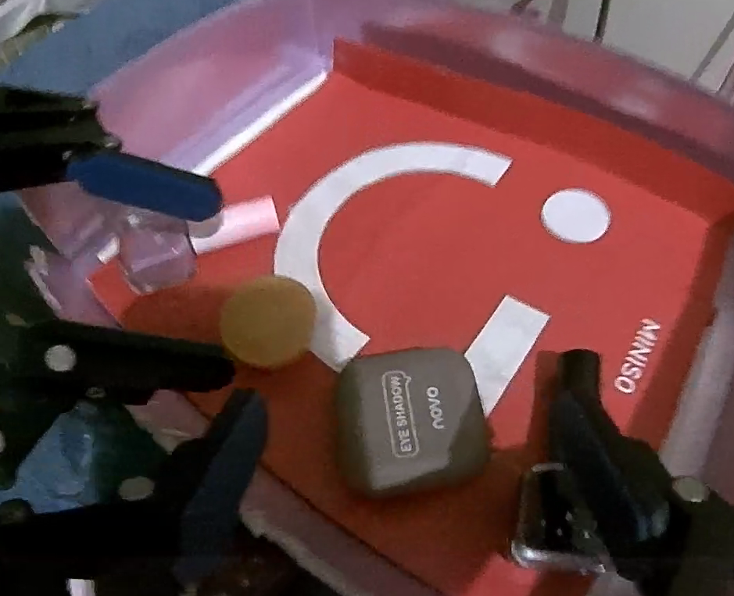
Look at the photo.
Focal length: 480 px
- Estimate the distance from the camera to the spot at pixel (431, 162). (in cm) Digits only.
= 23.8
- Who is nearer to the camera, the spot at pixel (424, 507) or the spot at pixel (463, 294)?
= spot at pixel (424, 507)
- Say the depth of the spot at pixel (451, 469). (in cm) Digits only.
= 14.2
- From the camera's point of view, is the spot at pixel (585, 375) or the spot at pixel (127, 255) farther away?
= spot at pixel (127, 255)
